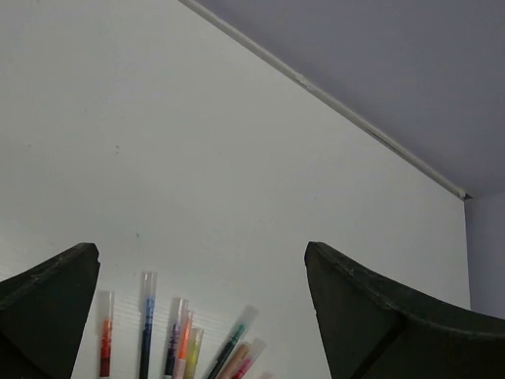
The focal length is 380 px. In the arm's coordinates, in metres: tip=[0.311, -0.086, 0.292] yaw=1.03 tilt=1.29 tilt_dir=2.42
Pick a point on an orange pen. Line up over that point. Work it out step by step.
Orange pen: pixel (179, 368)
Where the gripper would land: (59, 308)
Error right in the image ≈ 0.132 m
Error up in the image ≈ -0.057 m
Image right, in the arm's axes = (cos(yaw), sin(yaw)) = (cos(1.03), sin(1.03)) = (0.515, 0.857)
Image up, in the arm's axes = (-sin(yaw), cos(yaw)) = (-0.857, 0.515)
Move = error right × image right + error up × image up = 0.132 × (0.515, 0.857) + (-0.057) × (-0.857, 0.515) = (0.117, 0.084) m
Target = tip + move = (0.311, -0.086) + (0.117, 0.084) = (0.428, -0.002) m
Distance to move = √(0.117² + 0.084²) = 0.144 m
Already lined up (within 0.02 m)? 0.144 ≥ 0.02, so no
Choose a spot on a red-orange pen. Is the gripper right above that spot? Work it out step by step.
Red-orange pen: pixel (106, 297)
Where the gripper would land: (59, 308)
Error right in the image ≈ 0.045 m
Error up in the image ≈ 0.014 m
Image right, in the arm's axes = (cos(yaw), sin(yaw)) = (cos(1.03), sin(1.03)) = (0.515, 0.857)
Image up, in the arm's axes = (-sin(yaw), cos(yaw)) = (-0.857, 0.515)
Move = error right × image right + error up × image up = 0.045 × (0.515, 0.857) + 0.014 × (-0.857, 0.515) = (0.011, 0.046) m
Target = tip + move = (0.311, -0.086) + (0.011, 0.046) = (0.322, -0.040) m
Distance to move = √(0.011² + 0.046²) = 0.047 m
Lined up (within 0.02 m)? 0.047 ≥ 0.02, so no
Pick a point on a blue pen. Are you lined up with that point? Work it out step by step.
Blue pen: pixel (149, 277)
Where the gripper would land: (59, 308)
Error right in the image ≈ 0.091 m
Error up in the image ≈ 0.038 m
Image right, in the arm's axes = (cos(yaw), sin(yaw)) = (cos(1.03), sin(1.03)) = (0.515, 0.857)
Image up, in the arm's axes = (-sin(yaw), cos(yaw)) = (-0.857, 0.515)
Move = error right × image right + error up × image up = 0.091 × (0.515, 0.857) + 0.038 × (-0.857, 0.515) = (0.014, 0.098) m
Target = tip + move = (0.311, -0.086) + (0.014, 0.098) = (0.325, 0.012) m
Distance to move = √(0.014² + 0.098²) = 0.099 m
Lined up (within 0.02 m)? 0.099 ≥ 0.02, so no
